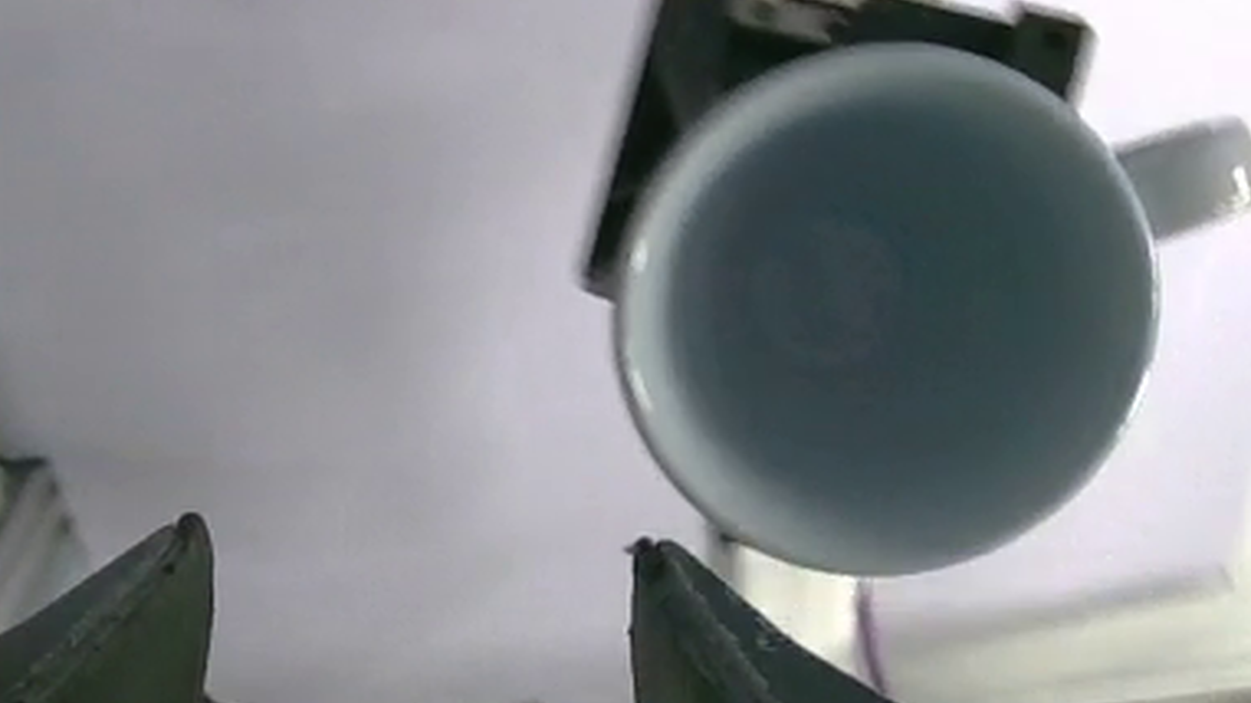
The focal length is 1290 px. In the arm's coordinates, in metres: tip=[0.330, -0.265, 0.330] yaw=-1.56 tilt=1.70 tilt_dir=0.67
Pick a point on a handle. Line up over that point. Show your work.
Handle: at (1193, 175)
Where the gripper would land: left of the image
Offset right in the image ≈ -0.018 m (measured in the arm's xy plane; from this camera angle, the point appears right of the landing spot)
Offset up in the image ≈ 0.067 m
Image right, in the arm's axes = (cos(yaw), sin(yaw)) = (cos(-1.56), sin(-1.56)) = (0.011, -1.000)
Image up, in the arm's axes = (-sin(yaw), cos(yaw)) = (1.000, 0.011)
Move = offset right × image right + offset up × image up = -0.018 × (0.011, -1.000) + 0.067 × (1.000, 0.011) = (0.067, 0.019) m
New position = tip + move = (0.330, -0.265) + (0.067, 0.019) = (0.397, -0.246) m
Length of the move = √(0.067² + 0.019²) = 0.070 m
Lined up already (within 0.02 m)? 0.070 ≥ 0.02, so no
